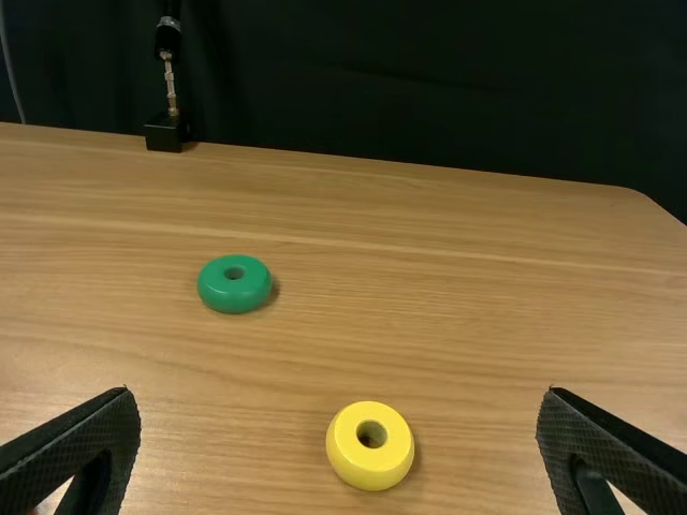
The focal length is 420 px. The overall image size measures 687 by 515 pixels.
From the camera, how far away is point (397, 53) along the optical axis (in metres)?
0.63

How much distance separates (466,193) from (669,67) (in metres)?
0.38

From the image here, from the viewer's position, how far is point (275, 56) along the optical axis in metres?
0.65

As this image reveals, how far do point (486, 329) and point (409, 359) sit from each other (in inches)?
3.05

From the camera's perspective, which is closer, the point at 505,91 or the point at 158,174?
the point at 158,174

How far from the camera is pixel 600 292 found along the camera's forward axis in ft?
1.29

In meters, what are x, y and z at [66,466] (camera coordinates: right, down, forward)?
(-0.047, 0.036, 0.072)

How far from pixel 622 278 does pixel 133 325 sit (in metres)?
0.45

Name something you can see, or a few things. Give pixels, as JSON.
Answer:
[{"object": "dark green ring", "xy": [235, 299]}, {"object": "yellow ring", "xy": [368, 468]}]

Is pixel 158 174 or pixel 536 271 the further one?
pixel 158 174

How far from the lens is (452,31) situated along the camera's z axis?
1.990 ft

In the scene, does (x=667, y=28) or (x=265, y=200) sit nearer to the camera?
(x=265, y=200)

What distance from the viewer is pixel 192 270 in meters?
0.36

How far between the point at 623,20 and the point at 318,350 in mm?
645

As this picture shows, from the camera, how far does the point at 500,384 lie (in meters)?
0.29

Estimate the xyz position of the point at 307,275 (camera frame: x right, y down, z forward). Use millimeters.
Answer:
(-26, 14, 370)

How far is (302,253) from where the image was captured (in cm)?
39.6

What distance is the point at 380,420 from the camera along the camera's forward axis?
9.24 inches
